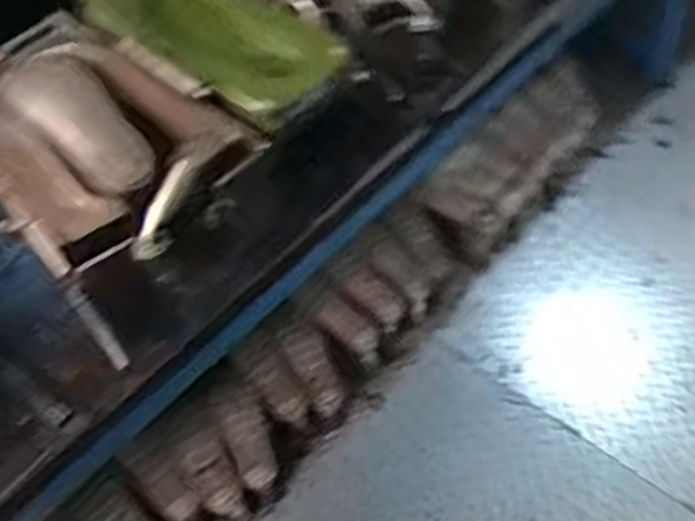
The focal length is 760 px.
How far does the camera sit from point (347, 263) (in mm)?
1599

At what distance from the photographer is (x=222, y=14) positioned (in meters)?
1.15

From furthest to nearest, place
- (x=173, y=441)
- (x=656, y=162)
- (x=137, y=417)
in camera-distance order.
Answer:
1. (x=656, y=162)
2. (x=173, y=441)
3. (x=137, y=417)

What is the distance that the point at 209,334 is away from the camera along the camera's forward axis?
115.2 centimetres

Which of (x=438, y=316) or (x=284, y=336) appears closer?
(x=284, y=336)

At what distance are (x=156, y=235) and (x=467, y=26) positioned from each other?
0.59 m

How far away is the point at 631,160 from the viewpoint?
6.655 ft

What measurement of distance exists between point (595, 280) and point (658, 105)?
0.74 m

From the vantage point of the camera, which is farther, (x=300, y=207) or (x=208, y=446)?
(x=208, y=446)

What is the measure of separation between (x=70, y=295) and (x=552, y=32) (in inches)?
40.31

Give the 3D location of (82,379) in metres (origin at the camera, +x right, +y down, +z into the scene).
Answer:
(-0.316, 0.149, 0.992)

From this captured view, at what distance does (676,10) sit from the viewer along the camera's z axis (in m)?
2.21

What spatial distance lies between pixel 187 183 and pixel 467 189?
2.952ft

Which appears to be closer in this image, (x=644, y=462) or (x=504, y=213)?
(x=644, y=462)

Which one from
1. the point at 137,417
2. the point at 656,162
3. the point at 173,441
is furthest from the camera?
the point at 656,162

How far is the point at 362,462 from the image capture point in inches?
61.79

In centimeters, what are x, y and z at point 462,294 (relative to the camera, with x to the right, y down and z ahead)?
(27.2, 8.1, 176.7)

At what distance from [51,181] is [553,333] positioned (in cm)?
114.4

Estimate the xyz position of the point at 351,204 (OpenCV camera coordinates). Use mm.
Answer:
(12, -88, 1246)

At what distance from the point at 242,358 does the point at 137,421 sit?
410 mm

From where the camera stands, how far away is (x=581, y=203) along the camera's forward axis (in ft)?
6.31

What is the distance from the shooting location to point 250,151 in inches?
38.89

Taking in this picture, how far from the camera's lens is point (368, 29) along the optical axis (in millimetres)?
1131
